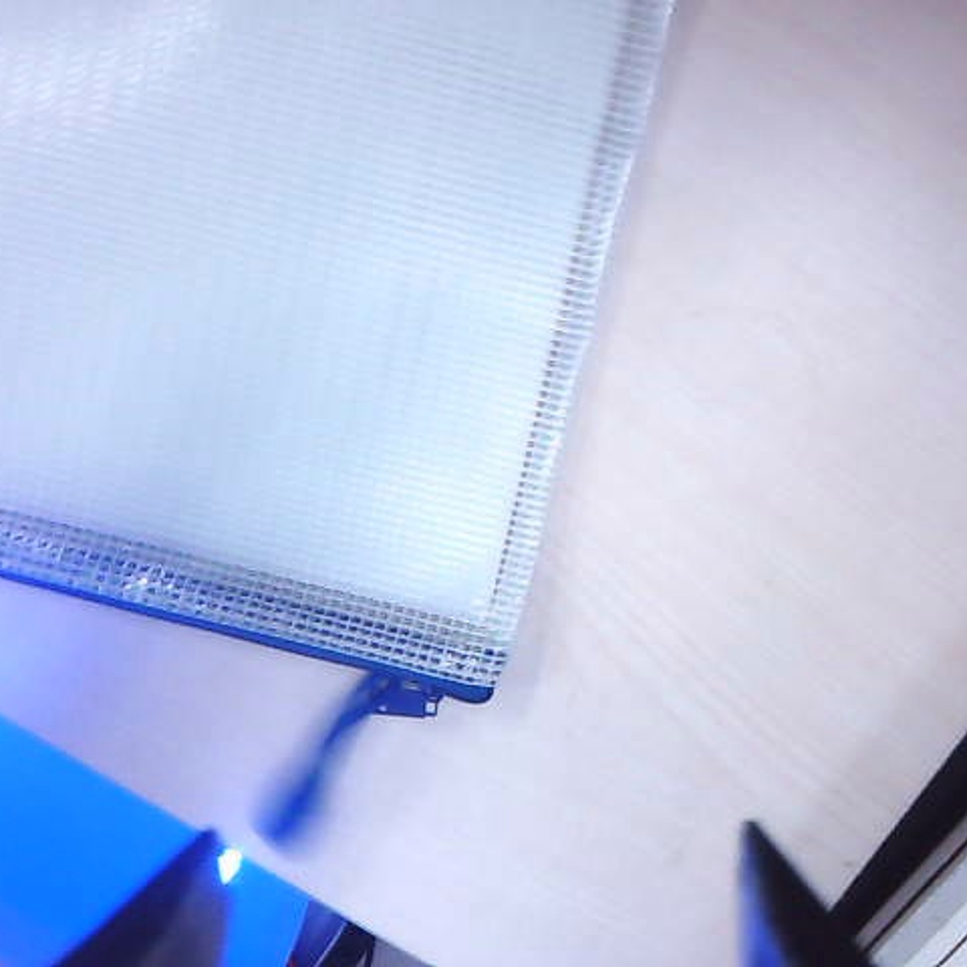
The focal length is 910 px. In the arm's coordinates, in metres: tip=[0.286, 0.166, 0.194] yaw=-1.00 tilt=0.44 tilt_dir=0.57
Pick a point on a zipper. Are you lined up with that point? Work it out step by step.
Zipper: at (403, 700)
Where the gripper would land: (553, 549)
Offset right in the picture: about -0.043 m
Offset up in the picture: about -0.044 m
Picture right, in the arm's axes = (cos(yaw), sin(yaw)) = (cos(-1.00), sin(-1.00)) = (0.540, -0.841)
Picture up, in the arm's axes = (-sin(yaw), cos(yaw)) = (0.841, 0.540)
Move = offset right * picture right + offset up * picture up = -0.043 * (0.540, -0.841) + (-0.044) * (0.841, 0.540) = (-0.060, 0.012) m
New position = tip + move = (0.286, 0.166) + (-0.060, 0.012) = (0.226, 0.178) m
Distance to move = sqrt((-0.060)^2 + 0.012^2) = 0.061 m
Lined up (within 0.02 m)? 0.061 >= 0.02, so no
